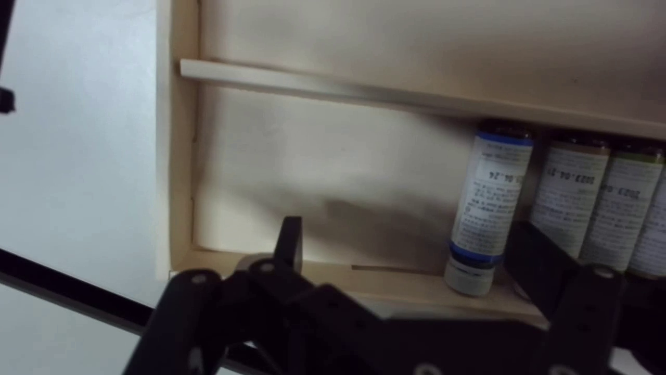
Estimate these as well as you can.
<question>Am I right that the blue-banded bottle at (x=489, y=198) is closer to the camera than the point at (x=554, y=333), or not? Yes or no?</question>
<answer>no</answer>
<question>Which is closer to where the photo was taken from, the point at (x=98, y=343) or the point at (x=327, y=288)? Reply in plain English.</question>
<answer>The point at (x=327, y=288) is closest.</answer>
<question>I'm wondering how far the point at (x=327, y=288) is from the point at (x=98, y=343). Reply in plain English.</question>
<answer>About 7.0 in apart.</answer>
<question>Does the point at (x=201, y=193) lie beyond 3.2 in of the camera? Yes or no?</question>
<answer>yes</answer>
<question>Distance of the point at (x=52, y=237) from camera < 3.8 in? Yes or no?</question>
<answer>no</answer>
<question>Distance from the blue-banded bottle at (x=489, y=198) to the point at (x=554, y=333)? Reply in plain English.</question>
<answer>Close to 3.8 in.</answer>
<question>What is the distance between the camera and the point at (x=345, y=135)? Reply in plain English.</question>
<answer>The point at (x=345, y=135) sits about 7.0 in away.</answer>
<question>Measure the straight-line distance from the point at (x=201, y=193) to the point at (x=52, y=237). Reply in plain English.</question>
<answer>About 3.2 in apart.</answer>
